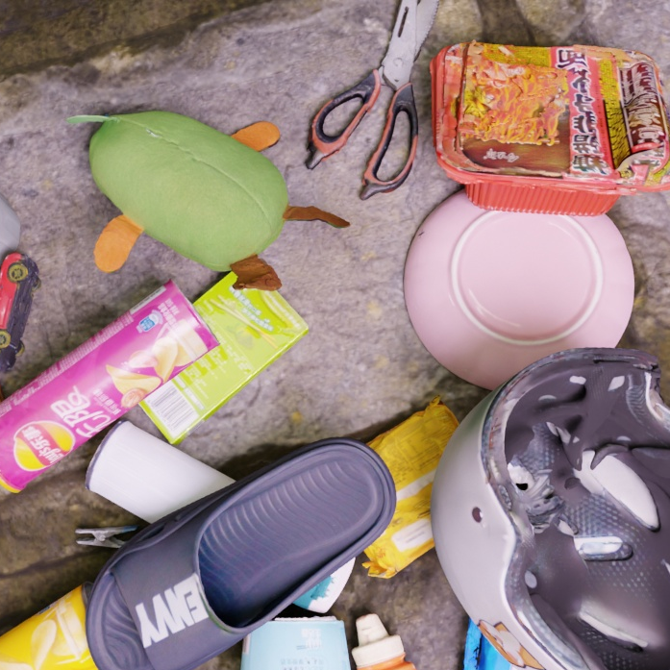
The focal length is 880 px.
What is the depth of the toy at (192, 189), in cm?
75.9
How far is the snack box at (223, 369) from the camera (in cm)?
77.1
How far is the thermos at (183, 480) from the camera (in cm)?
72.5
